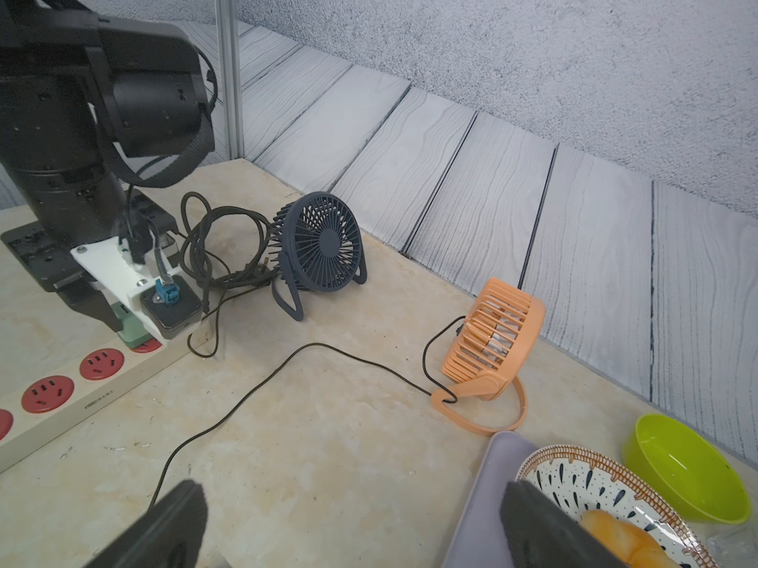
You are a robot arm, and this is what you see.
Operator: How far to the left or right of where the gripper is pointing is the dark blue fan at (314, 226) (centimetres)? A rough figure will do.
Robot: Left 6 centimeters
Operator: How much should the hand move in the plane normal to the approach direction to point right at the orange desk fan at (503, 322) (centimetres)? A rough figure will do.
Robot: Right 15 centimeters / down 8 centimeters
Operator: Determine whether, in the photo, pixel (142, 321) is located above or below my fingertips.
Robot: Above
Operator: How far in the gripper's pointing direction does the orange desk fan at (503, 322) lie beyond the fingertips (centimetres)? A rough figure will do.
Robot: Roughly 23 centimeters
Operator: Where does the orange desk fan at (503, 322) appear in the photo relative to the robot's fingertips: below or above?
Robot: Above
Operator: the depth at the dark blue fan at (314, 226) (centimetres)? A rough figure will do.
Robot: Roughly 42 centimeters
